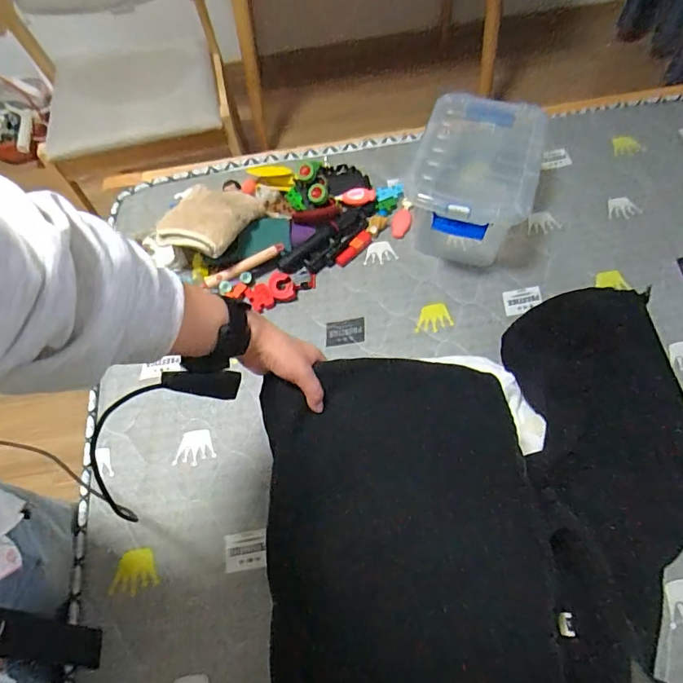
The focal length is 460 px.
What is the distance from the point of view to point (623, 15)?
1.686 meters

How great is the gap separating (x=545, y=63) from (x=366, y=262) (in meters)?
1.590

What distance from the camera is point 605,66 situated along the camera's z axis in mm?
1749

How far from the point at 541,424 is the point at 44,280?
599 mm

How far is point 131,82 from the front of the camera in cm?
153.0

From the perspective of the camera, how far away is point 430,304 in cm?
81.1

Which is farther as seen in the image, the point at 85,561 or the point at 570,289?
the point at 570,289

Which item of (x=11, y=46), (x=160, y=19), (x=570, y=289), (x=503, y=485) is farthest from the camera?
(x=11, y=46)

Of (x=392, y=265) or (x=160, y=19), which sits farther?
(x=160, y=19)

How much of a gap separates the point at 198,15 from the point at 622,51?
4.943ft

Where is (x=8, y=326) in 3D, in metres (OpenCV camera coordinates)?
(-0.173, -0.008, 0.241)

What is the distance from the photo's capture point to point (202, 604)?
0.623m

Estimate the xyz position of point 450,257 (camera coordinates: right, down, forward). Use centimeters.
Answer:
(20.2, -15.6, 85.9)

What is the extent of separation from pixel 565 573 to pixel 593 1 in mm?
2086

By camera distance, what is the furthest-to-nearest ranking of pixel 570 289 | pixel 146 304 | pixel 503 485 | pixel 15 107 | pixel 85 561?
pixel 15 107, pixel 570 289, pixel 85 561, pixel 503 485, pixel 146 304

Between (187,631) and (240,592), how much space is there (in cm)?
8.0

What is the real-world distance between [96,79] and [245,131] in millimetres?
507

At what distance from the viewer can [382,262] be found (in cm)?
86.6

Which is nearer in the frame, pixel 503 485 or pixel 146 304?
pixel 146 304

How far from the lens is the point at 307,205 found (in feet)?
2.879

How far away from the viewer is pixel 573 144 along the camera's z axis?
94.2cm

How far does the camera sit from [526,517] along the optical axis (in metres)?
0.510

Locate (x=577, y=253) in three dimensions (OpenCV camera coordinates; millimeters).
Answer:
(423, -159, 831)
